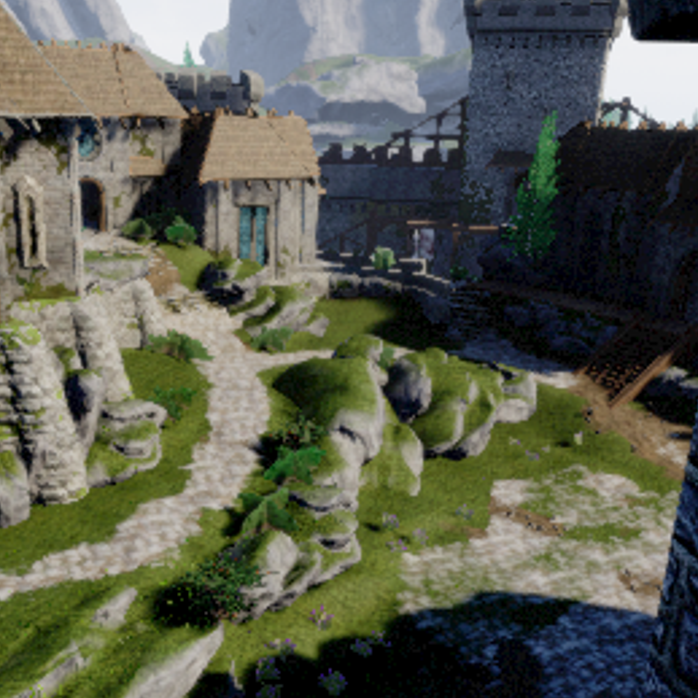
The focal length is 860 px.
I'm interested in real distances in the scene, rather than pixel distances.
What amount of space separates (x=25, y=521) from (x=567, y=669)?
1524 centimetres

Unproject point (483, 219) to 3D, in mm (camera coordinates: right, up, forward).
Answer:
(10711, 10077, 71819)

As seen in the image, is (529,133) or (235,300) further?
(529,133)

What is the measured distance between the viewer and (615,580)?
1043 inches

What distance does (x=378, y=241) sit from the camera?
75695 millimetres

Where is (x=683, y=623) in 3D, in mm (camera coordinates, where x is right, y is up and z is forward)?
(1626, -1360, 4199)

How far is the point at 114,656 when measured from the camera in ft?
58.0

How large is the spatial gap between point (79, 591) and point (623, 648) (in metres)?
14.4

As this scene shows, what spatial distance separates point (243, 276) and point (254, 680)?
2625 centimetres

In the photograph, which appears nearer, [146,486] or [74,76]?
[146,486]

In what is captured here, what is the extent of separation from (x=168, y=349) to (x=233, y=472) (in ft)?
35.4

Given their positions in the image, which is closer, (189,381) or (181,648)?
(181,648)

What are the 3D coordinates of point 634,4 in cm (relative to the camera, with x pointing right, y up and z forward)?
(122, 147, 398)

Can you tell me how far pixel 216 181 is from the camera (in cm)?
4676

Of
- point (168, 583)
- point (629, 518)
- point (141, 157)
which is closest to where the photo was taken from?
point (168, 583)

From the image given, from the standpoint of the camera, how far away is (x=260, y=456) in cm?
2923

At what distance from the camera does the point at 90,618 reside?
18.8m

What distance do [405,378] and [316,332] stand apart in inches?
338

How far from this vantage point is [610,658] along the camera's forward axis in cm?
2250

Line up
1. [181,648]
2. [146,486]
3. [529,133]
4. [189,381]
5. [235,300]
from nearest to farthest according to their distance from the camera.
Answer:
[181,648] < [146,486] < [189,381] < [235,300] < [529,133]

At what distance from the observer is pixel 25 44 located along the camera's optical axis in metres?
26.8

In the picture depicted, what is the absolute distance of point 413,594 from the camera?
82.0ft

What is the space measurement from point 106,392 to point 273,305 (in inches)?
648
